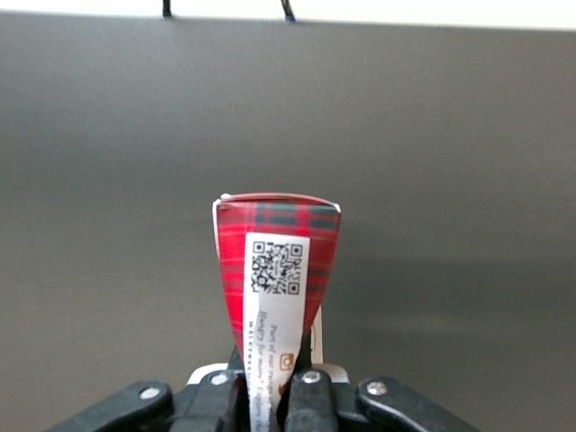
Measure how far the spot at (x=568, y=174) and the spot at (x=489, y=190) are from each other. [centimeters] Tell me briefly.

About 5.6 cm, straight-line.

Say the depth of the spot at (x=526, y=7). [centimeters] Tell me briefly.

Around 27.7 cm.

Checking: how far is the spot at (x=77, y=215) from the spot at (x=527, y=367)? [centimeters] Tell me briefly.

roughly 32.1 cm

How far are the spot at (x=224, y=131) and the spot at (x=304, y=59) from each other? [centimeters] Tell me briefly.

Looks like 7.6 cm.

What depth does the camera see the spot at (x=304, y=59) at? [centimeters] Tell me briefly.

Roughly 27.8 cm.

